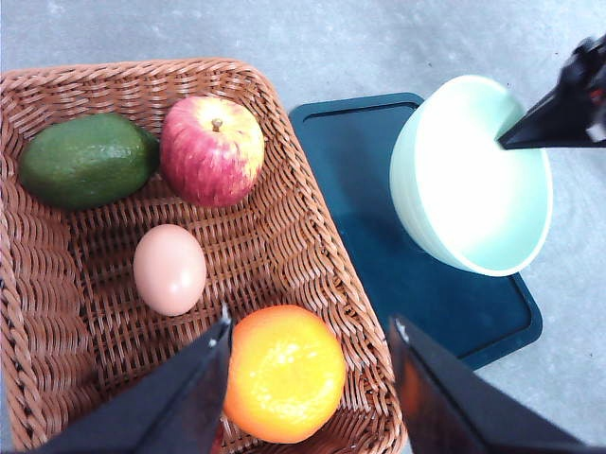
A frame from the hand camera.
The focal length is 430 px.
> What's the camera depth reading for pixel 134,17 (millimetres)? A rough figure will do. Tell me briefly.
397 mm from the camera.
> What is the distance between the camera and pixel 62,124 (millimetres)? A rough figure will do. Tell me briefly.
About 266 mm from the camera.
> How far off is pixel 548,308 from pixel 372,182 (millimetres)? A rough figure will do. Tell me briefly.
Best guess: 205 mm.
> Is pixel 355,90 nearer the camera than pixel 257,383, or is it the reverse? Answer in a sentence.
That's pixel 257,383.
